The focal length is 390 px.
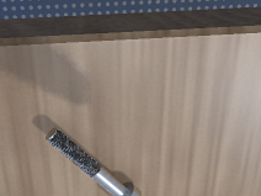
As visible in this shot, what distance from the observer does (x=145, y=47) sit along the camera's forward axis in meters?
0.14

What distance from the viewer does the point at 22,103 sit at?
137 mm

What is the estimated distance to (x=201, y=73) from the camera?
14.2cm

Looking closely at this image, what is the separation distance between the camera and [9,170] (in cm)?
14.8

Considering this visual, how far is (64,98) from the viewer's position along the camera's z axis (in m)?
0.14

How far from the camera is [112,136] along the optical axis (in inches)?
5.80

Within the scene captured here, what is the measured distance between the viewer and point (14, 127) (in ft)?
0.46

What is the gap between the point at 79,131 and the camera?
5.69 inches
